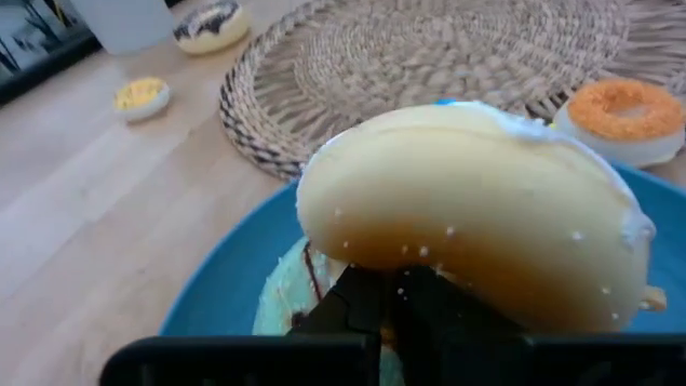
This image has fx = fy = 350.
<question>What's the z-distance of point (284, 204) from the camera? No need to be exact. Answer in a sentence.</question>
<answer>Along the camera's viewing axis, point (284, 204) is 166 mm out.</answer>
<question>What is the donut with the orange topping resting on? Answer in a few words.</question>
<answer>A woven placemat</answer>
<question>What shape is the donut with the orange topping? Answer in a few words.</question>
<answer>A ring with a center hole</answer>
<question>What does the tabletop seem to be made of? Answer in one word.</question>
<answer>Wood</answer>
